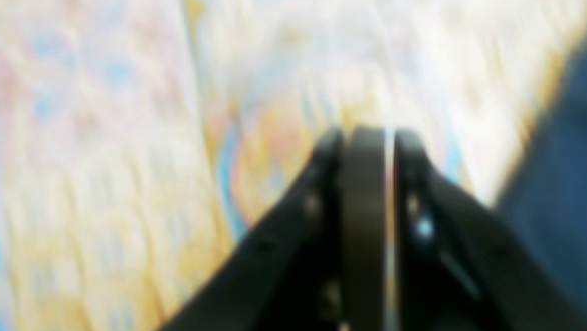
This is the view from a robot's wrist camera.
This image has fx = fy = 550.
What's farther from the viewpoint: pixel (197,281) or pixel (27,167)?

Pixel (27,167)

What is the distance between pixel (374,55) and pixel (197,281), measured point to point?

10.4 centimeters

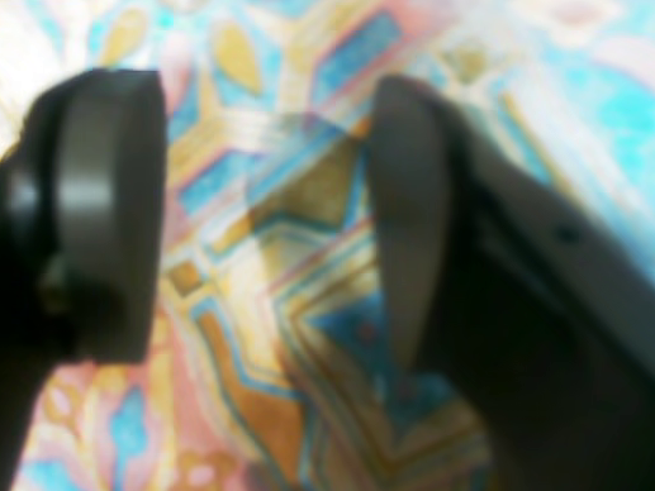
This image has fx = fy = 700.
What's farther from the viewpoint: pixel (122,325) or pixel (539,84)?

Pixel (539,84)

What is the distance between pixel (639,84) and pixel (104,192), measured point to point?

8.7 centimeters

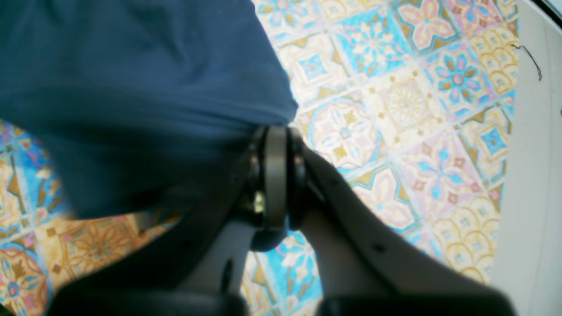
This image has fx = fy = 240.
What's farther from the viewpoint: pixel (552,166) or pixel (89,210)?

Pixel (552,166)

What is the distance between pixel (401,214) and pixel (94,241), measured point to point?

31.2 centimeters

